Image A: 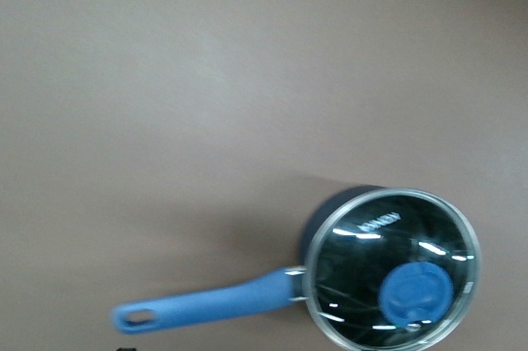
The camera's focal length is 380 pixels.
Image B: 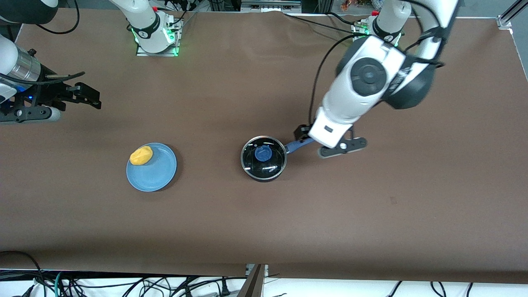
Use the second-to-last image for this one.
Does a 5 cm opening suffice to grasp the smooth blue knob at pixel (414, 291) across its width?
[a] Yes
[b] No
[b]
